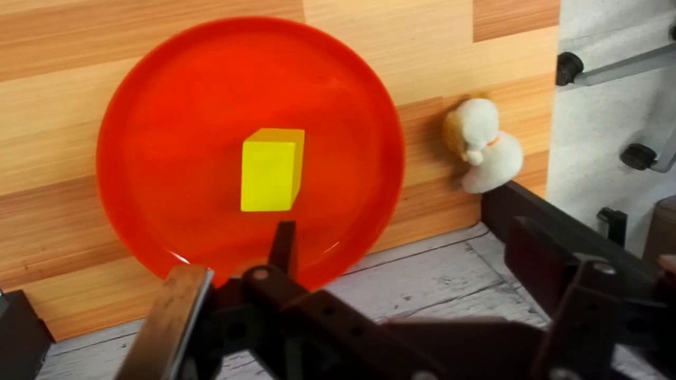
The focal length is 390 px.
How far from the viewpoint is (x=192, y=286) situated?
0.342 ft

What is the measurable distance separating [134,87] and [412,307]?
0.209m

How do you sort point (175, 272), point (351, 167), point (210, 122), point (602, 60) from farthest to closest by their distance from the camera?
point (602, 60) → point (351, 167) → point (210, 122) → point (175, 272)

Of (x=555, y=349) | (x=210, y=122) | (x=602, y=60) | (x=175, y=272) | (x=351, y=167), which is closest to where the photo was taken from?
(x=555, y=349)

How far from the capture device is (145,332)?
89mm

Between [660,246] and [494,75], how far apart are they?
4.161ft

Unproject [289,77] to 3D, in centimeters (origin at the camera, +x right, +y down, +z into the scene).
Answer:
(-2.9, -6.8, 23.0)

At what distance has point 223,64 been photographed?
22.0 centimetres

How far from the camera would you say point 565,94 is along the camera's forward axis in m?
0.884

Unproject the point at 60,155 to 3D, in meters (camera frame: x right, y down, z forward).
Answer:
(-0.159, -0.021, 0.221)

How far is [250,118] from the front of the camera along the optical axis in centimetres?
23.5

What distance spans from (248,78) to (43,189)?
13.6 centimetres

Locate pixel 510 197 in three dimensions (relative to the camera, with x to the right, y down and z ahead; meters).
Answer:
(0.115, 0.004, 0.259)

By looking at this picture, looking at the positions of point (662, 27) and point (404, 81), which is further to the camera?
point (662, 27)

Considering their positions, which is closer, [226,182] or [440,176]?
[226,182]

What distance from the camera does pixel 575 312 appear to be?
0.091 m

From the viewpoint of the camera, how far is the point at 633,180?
1065 millimetres

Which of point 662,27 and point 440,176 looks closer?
point 440,176

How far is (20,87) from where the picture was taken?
0.672 feet

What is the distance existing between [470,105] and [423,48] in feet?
0.152

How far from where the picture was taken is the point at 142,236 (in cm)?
24.5

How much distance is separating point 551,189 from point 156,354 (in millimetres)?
1081

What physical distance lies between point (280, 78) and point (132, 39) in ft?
0.263
